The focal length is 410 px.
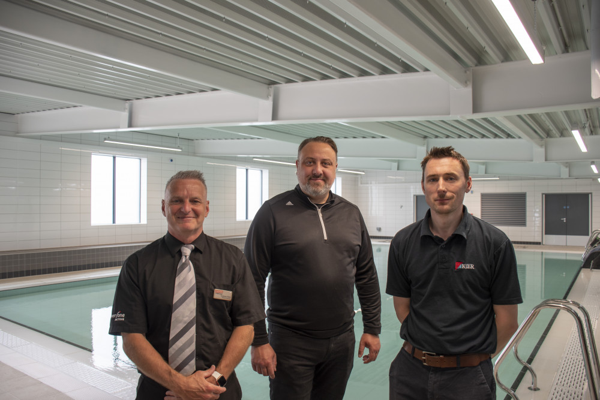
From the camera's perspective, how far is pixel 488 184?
19.1 meters

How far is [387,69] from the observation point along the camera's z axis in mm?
5039

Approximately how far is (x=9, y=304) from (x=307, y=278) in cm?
724

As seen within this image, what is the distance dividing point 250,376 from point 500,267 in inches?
123

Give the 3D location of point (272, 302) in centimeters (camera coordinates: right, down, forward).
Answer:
(-14, 52, 209)

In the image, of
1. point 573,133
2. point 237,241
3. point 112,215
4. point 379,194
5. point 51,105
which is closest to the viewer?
point 573,133

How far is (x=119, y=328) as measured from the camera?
5.09ft

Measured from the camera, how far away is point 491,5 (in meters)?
3.48

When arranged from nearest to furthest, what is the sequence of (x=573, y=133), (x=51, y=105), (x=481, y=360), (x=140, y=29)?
(x=481, y=360), (x=140, y=29), (x=573, y=133), (x=51, y=105)

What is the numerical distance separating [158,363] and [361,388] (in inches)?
110

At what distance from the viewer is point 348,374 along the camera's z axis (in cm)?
213

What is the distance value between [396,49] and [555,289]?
6.76 m

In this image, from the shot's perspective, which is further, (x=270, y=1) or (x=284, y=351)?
(x=270, y=1)

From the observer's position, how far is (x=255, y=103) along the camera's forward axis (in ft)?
19.7

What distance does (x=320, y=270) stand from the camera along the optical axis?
80.4 inches

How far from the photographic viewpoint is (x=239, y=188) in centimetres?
1548

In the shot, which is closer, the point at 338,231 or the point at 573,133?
the point at 338,231

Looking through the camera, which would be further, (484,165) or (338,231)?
(484,165)

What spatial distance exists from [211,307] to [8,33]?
4.24 metres

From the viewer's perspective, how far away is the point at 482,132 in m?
8.68

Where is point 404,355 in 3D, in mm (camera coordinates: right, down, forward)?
(480, 717, 1886)

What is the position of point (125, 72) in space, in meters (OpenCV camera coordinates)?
(-2.32, -1.69, 5.43)

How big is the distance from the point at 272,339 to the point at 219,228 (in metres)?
12.4
